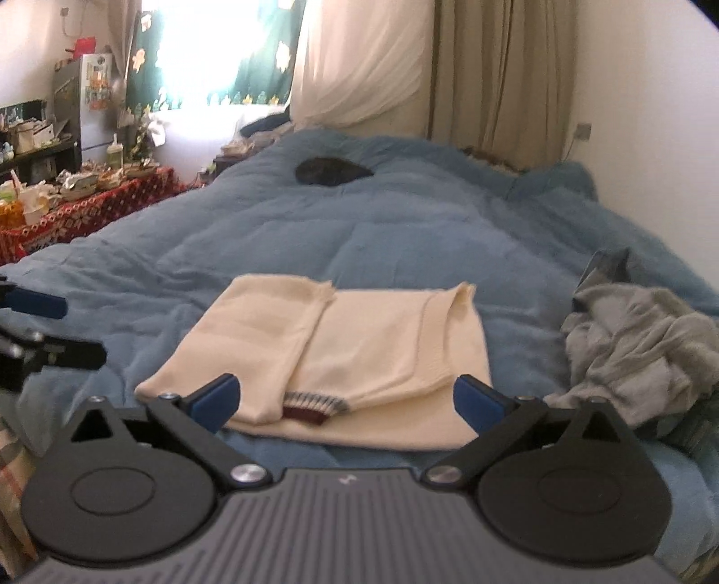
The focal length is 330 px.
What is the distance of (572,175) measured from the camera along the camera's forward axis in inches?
45.27

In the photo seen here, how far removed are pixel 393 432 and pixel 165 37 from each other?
2847 millimetres

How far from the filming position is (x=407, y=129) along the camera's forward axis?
5.475 ft

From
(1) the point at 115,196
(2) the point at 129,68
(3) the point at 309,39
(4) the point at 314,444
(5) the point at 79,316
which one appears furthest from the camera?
(2) the point at 129,68

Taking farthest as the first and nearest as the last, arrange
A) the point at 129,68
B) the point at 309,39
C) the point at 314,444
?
the point at 129,68
the point at 309,39
the point at 314,444

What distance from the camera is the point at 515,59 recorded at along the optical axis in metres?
1.29

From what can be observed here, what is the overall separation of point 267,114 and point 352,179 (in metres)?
1.13

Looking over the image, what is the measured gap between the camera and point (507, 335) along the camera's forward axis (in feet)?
1.02

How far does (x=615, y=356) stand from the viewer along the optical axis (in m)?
0.23

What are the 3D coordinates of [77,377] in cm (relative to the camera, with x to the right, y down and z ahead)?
(-26.0, 7.9, 23.4)

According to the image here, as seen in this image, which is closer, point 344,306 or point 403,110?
point 344,306

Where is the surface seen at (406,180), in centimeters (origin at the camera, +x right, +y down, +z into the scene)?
(17.9, -35.9, 100.1)

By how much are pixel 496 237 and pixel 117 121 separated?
298.6 cm

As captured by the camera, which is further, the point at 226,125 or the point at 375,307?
the point at 226,125

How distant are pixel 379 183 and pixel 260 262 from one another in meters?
0.64

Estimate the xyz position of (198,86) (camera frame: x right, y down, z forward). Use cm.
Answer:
(-106.0, -146.3, 183.6)

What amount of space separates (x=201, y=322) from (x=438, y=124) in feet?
5.64

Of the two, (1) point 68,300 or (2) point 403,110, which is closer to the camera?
(1) point 68,300

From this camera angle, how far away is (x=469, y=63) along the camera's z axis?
1.39 metres

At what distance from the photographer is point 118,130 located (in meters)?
2.09

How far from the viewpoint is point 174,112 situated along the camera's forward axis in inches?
77.83

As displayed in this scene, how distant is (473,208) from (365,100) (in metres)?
1.19

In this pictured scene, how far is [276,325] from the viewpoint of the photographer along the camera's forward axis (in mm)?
326
